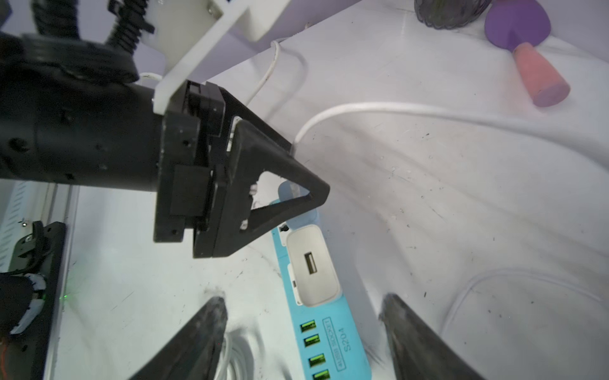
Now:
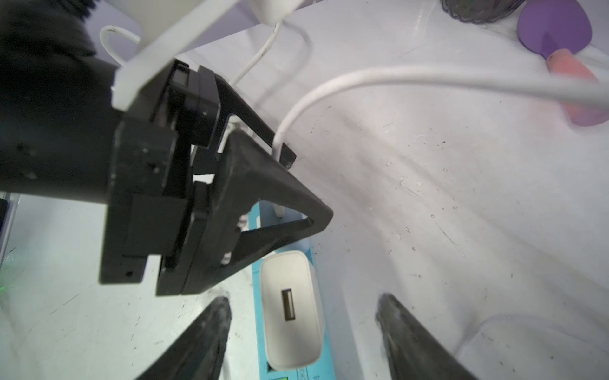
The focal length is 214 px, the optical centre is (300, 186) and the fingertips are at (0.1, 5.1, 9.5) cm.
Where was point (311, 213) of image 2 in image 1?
[310, 187]
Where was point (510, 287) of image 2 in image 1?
[493, 248]
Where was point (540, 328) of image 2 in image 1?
[521, 278]
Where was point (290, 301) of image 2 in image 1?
[312, 260]
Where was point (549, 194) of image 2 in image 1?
[521, 167]
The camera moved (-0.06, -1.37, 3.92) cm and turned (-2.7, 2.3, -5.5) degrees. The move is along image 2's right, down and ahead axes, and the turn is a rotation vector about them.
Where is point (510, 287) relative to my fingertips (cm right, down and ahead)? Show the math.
Match in image 1: (493, 248)
Lens distortion: small
With the camera's turn undone = (493, 248) rotated by (2.7, -2.3, 5.5) degrees = (470, 252)
Shift in x = 470 - 510 = -40 px
Pixels from centre = 470 - 300 = 170 px
Depth = (focal length * move right - pixels from centre * move ahead) / shift = (214 * (-0.06) - 170 * 3.92) / (-40) = (-12.84 - 666.4) / (-40) = -679.24 / (-40) = 17.0 cm
Right of the camera ~ 16.8 cm
Down from the camera ~ 7.5 cm
Offset = (right, down, depth) - fingertips = (16.8, 7.5, 17.0) - (0.1, 5.1, 9.5) = (16.7, 2.4, 7.5) cm
Would closing now pinch that exact spot? no
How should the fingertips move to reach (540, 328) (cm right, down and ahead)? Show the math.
Match in image 1: (521, 278)
Lens distortion: small
With the camera's turn undone = (521, 278) rotated by (2.7, -2.3, 5.5) degrees = (491, 282)
Shift in x = 491 - 540 = -49 px
Pixels from centre = 491 - 300 = 191 px
Depth = (focal length * move right - pixels from centre * move ahead) / shift = (214 * (-0.06) - 191 * 3.92) / (-49) = (-12.84 - 748.72) / (-49) = -761.56 / (-49) = 15.5 cm
Right of the camera ~ 17.5 cm
Down from the camera ~ 9.6 cm
Offset = (right, down, depth) - fingertips = (17.5, 9.6, 15.5) - (0.1, 5.1, 9.5) = (17.4, 4.5, 6.0) cm
Would closing now pinch that exact spot? no
